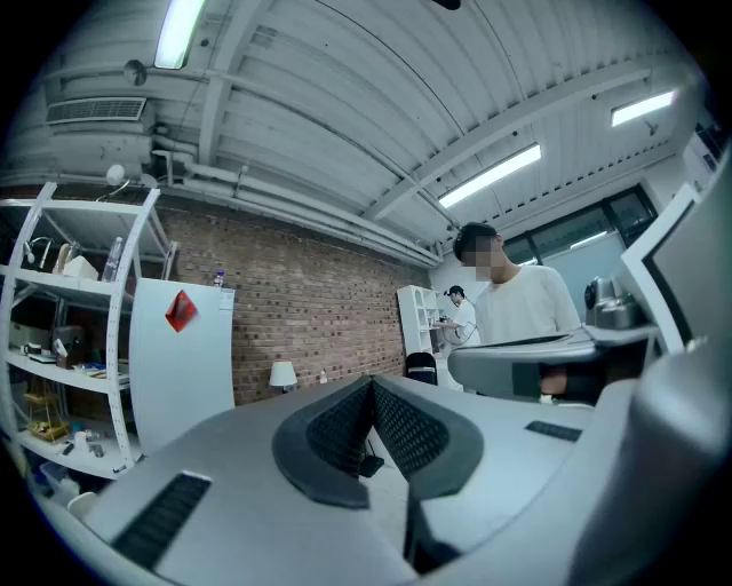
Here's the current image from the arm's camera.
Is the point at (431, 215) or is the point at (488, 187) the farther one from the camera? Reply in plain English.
The point at (431, 215) is more distant.
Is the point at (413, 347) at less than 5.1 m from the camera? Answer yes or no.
Yes.
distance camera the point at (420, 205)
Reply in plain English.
2.18 m.
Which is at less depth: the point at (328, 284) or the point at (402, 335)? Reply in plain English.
Pretty sure it's the point at (328, 284).
